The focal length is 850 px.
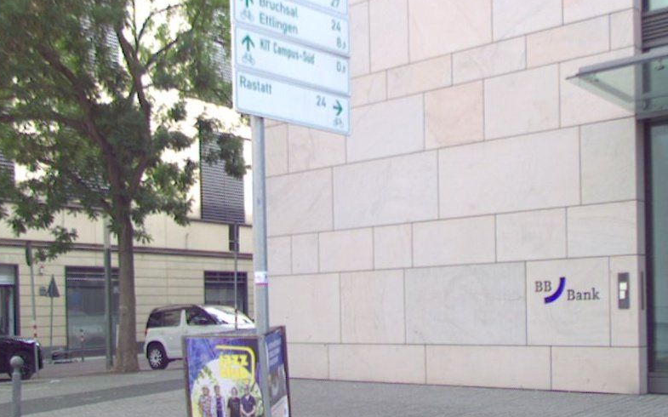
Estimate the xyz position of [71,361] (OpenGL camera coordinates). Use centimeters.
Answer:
(-927, -525, -2941)

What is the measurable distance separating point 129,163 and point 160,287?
18545mm

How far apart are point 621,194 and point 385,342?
13.4ft

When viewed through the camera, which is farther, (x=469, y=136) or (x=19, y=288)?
(x=19, y=288)

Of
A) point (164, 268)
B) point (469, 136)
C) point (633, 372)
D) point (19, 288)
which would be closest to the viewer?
point (633, 372)

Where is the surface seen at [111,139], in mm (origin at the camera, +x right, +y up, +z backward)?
(-4571, 1368, -17693)

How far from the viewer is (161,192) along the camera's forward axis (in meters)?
23.0

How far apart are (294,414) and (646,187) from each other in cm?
703

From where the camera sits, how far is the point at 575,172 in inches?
438

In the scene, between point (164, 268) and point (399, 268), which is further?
point (164, 268)

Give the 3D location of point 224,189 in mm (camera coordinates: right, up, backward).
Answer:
(-5138, 826, -39962)

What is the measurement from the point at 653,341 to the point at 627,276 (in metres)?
0.89

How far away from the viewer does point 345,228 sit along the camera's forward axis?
44.1 feet

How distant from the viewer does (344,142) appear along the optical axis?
44.7ft

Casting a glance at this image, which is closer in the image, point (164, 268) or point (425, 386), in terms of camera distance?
point (425, 386)

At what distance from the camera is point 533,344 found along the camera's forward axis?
37.0 ft

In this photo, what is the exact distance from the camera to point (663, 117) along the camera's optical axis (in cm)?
1065

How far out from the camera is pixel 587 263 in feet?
35.7

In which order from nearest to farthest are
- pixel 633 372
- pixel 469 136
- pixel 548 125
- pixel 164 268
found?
pixel 633 372, pixel 548 125, pixel 469 136, pixel 164 268

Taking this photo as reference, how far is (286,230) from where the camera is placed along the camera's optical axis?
14.3m

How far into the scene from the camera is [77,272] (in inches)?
1288

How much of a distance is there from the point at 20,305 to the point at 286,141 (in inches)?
771

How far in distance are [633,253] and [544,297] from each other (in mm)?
1301
